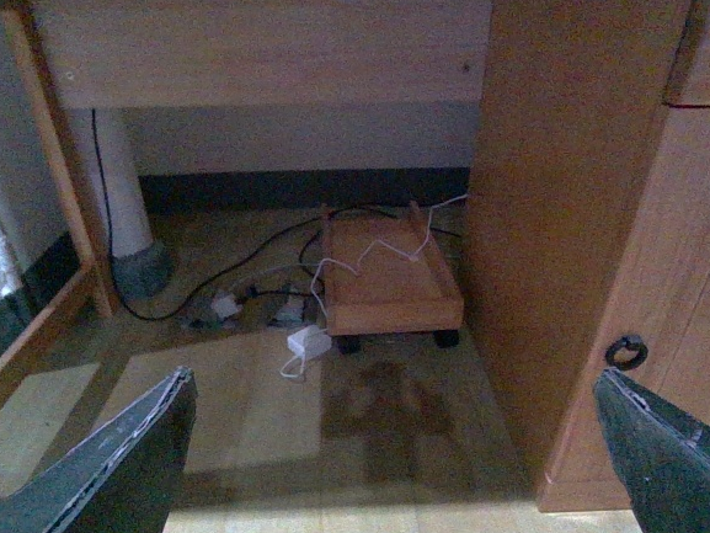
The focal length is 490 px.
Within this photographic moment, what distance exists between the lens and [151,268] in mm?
1131

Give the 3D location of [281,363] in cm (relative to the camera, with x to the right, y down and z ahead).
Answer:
(-13.7, 18.1, 90.5)

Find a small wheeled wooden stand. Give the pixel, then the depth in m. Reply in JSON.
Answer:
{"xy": [388, 284], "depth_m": 1.054}

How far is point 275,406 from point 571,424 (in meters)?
0.467

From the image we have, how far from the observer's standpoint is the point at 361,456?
73.4 centimetres

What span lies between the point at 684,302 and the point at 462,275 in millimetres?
553

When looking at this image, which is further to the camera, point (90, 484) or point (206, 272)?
point (206, 272)

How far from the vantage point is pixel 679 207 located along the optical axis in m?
0.407

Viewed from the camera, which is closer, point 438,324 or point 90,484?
point 90,484

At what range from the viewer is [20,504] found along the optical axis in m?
0.064

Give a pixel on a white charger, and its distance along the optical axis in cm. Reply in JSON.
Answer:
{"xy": [310, 342], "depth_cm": 93.8}

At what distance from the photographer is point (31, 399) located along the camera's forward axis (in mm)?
835

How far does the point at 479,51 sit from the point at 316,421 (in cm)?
67.1

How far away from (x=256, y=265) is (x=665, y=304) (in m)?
0.955

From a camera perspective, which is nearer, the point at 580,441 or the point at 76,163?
the point at 580,441

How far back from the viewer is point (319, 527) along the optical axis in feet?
2.082

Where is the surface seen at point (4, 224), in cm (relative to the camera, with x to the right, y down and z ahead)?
(-61.8, -7.4, 85.2)

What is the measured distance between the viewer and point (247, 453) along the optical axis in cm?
73.8

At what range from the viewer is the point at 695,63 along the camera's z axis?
359 mm
